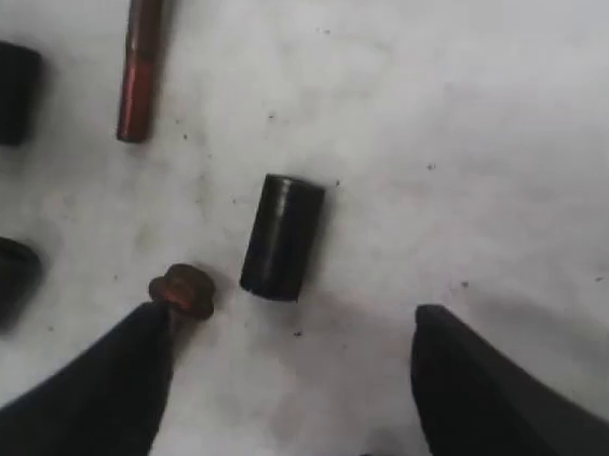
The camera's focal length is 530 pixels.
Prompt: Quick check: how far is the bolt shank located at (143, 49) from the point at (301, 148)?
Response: 0.059 m

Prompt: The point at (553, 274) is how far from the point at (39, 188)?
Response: 0.165 m

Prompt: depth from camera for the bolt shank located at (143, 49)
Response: 0.164 m

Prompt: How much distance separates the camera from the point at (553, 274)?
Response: 0.145 m

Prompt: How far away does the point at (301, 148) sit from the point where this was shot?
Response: 0.161 m

